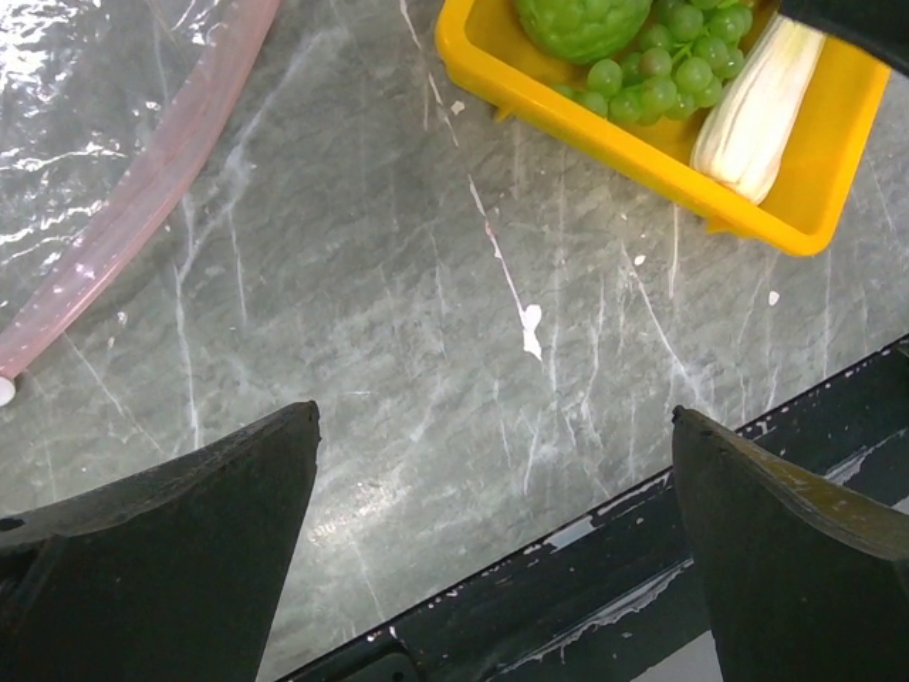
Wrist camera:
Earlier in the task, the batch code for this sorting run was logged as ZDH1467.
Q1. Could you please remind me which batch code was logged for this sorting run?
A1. The batch code logged for this sorting run was ZDH1467.

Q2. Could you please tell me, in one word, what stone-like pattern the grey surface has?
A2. Marbled

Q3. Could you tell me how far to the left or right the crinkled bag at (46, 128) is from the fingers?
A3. 0.217 meters left

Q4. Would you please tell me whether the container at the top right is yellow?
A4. Yes, it is yellow.

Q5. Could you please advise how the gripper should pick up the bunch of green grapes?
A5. Close the fingers gently around the middle of the bunch so that no grapes are squashed or pulled off.

